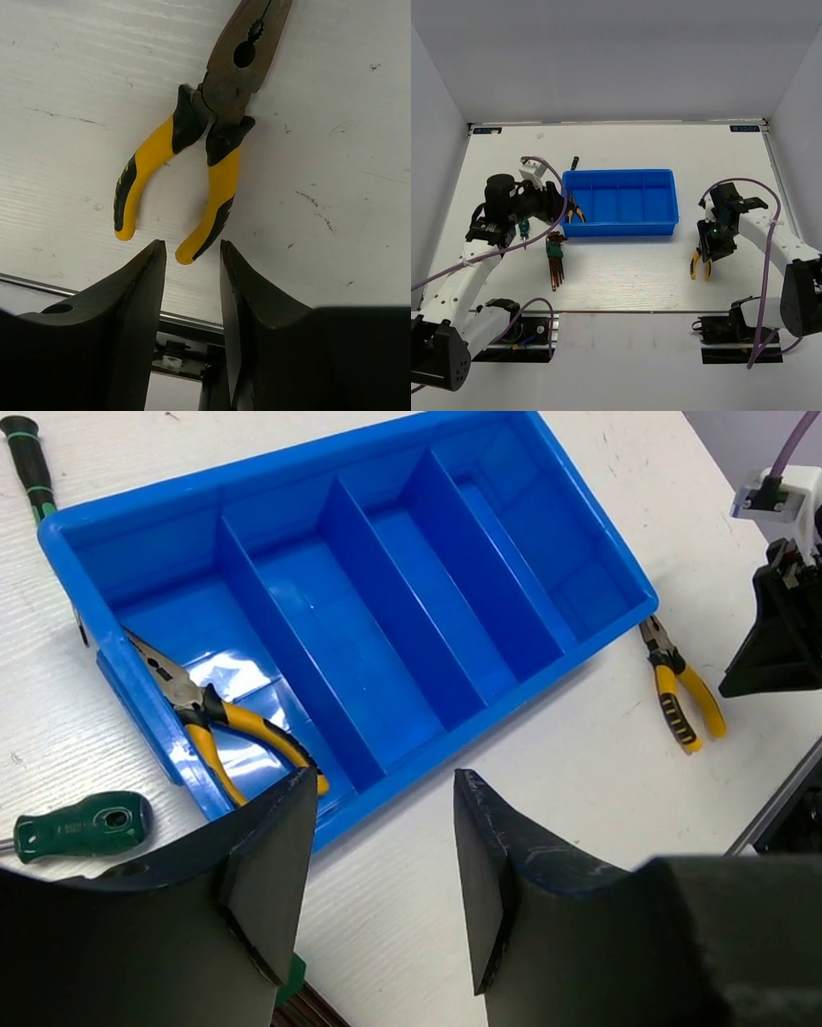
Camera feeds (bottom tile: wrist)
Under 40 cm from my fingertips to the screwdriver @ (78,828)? Yes
